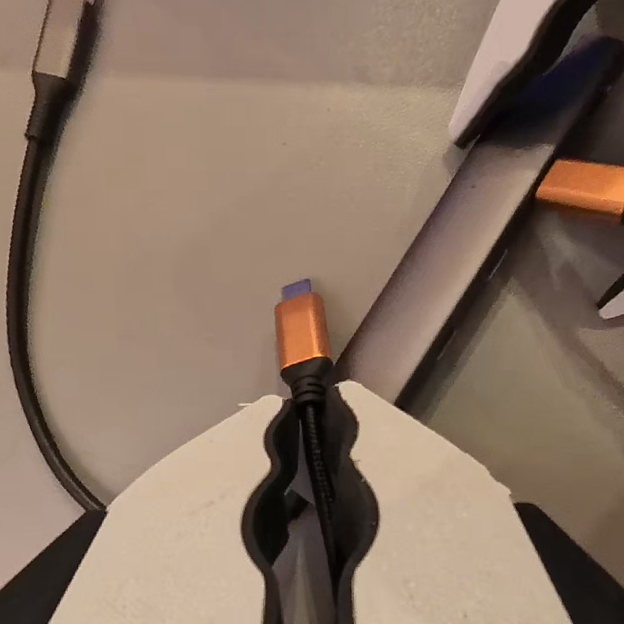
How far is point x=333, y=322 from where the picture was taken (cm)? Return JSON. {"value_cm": 16.1}
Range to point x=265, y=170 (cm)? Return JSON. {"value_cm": 17.2}
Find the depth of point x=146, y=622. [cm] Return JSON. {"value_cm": 6.9}
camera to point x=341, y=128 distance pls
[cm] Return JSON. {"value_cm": 17.3}
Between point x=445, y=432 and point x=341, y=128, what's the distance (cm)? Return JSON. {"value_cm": 8.0}
